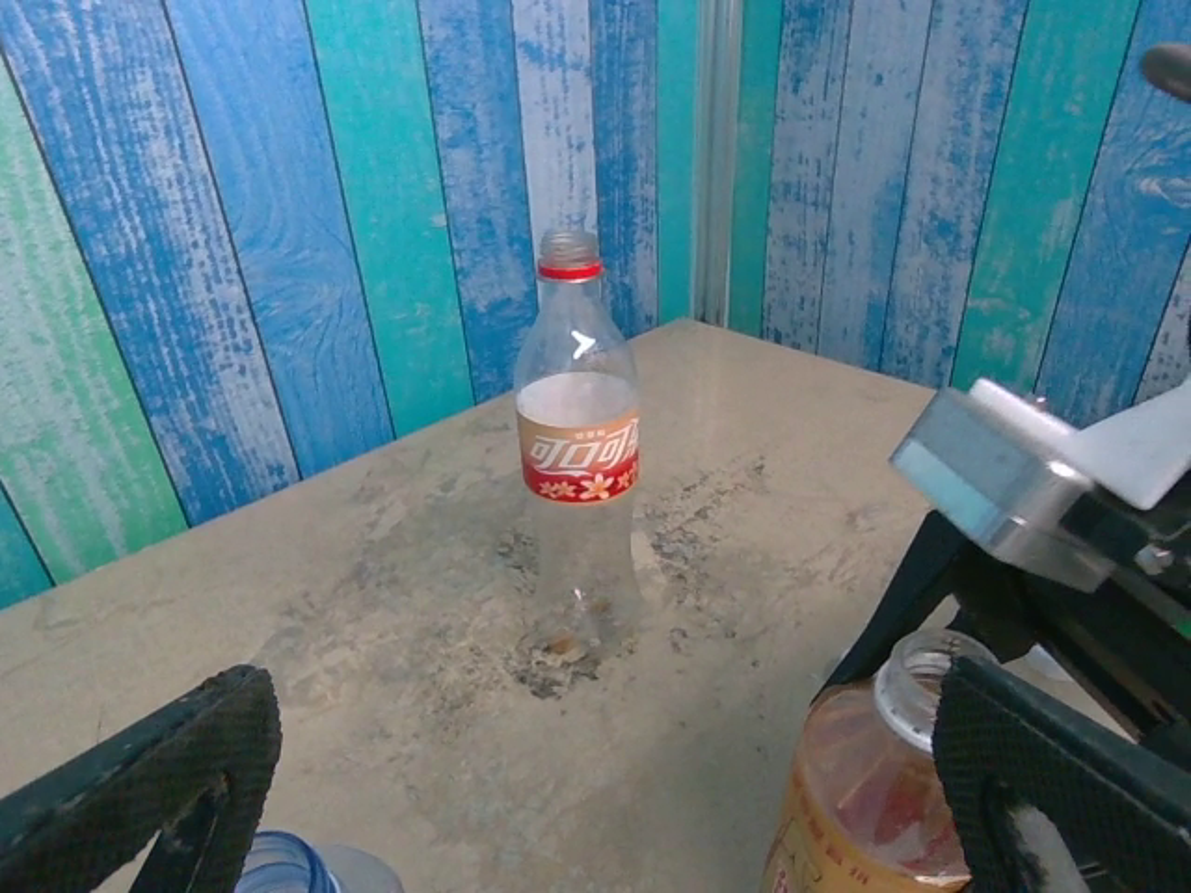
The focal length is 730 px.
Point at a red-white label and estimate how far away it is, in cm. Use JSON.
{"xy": [585, 466], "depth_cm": 35.3}
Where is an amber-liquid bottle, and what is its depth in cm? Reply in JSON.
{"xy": [866, 817], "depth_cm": 19.1}
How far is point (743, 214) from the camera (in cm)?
88.5
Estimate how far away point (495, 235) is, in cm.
70.2
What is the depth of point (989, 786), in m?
0.082
